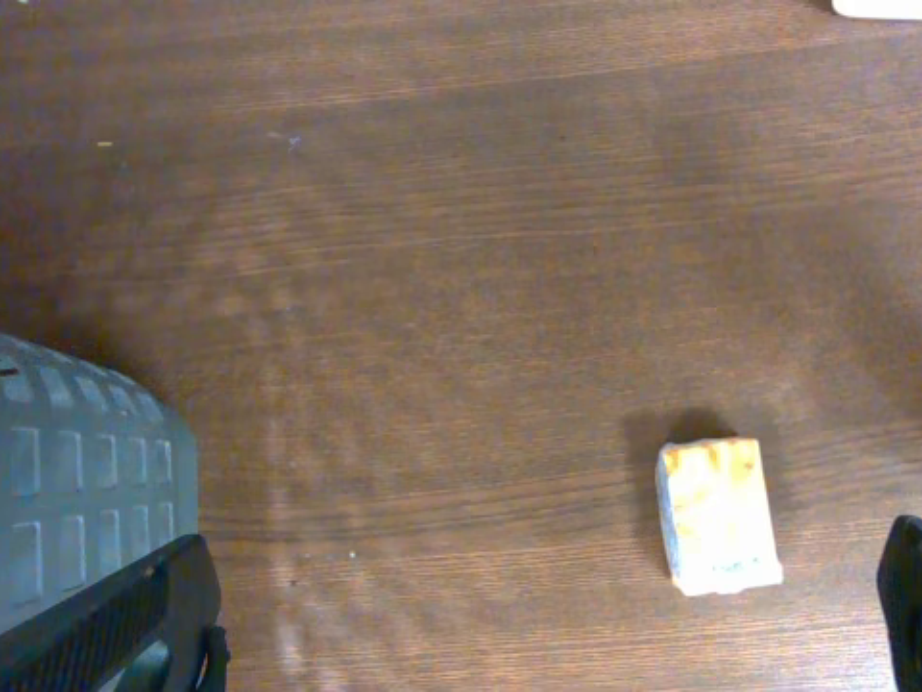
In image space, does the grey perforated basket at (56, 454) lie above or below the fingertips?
above
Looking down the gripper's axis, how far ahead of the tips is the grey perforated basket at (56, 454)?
5.0 inches
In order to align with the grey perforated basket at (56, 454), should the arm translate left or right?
left
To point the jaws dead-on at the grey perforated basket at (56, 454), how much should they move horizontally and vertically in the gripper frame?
7.3 inches to the left and 2.8 inches down
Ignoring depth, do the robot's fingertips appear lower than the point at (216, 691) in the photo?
no
